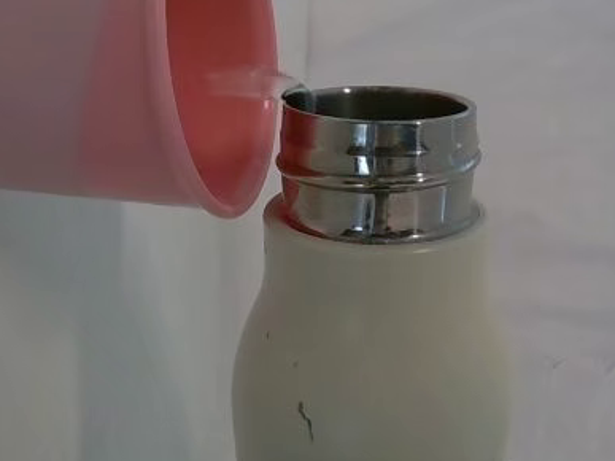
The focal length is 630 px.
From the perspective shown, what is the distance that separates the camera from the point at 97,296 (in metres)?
0.241

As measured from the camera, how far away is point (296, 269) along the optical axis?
0.124 metres

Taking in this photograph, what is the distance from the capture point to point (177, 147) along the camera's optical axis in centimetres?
11.5

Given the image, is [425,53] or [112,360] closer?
[112,360]

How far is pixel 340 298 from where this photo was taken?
0.392 feet

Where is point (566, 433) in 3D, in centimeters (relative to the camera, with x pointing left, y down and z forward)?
(-19.8, 15.4, 45.4)

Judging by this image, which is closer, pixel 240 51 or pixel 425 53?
pixel 240 51

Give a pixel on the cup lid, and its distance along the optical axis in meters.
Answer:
(69, 65), 0.114 meters

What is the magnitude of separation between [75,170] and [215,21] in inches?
2.32

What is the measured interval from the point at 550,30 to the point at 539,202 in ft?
0.457

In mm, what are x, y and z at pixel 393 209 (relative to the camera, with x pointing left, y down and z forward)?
(-16, -4, 114)

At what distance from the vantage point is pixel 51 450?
8.22 inches

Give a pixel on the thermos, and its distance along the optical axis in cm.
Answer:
(369,407), 12.1 cm

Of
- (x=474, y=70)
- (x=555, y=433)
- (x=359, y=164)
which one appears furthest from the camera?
(x=474, y=70)

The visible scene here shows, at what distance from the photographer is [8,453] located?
0.621 ft

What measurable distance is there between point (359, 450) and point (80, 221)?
15.0 centimetres

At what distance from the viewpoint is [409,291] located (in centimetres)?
11.6

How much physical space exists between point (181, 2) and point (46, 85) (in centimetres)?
5.6

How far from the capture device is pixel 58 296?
217 millimetres
